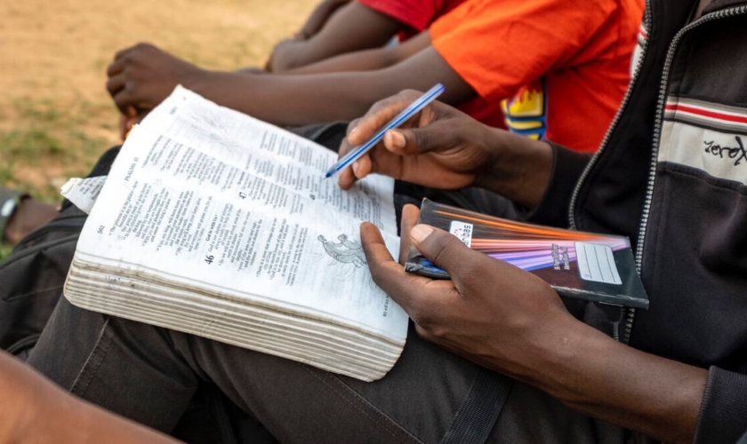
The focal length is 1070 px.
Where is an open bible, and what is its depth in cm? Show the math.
Pixel: (240, 241)
Edges: (77, 186), (405, 316)
Apparent span = √((405 - 77)² + (316 - 186)²) = 353 px
Actual span ≈ 25.3 cm
Depth = focal length · actual span / apparent span = 1070 · 25.3 / 353 = 76.7 cm
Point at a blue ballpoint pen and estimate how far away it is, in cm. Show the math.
Pixel: (385, 129)
Edges: (325, 178), (443, 85)
Apparent span = √((443 - 325)² + (178 - 85)²) = 150 px
Actual span ≈ 12.6 cm
Depth = focal length · actual span / apparent span = 1070 · 12.6 / 150 = 89.9 cm
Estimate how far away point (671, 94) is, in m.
0.846
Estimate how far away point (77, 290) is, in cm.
72.9
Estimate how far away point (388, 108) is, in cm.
91.1
